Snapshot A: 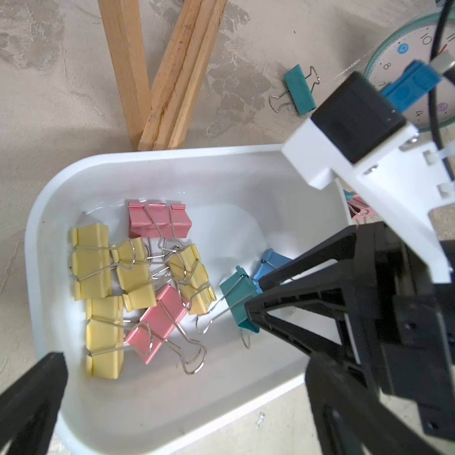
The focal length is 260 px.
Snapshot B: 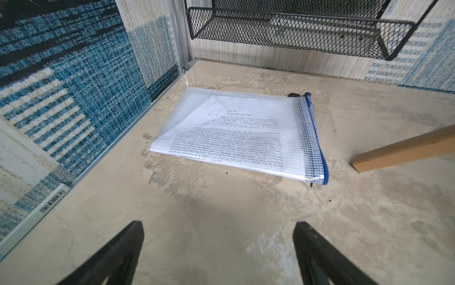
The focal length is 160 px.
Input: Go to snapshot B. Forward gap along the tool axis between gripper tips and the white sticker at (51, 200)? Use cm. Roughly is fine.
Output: The white sticker at (51, 200) is 8 cm ahead.
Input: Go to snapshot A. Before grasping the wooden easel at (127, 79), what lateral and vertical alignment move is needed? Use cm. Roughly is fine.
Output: Roughly 4 cm to the left and 9 cm up.
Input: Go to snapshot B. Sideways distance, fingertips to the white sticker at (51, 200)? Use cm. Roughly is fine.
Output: Estimate: 21 cm to the left.
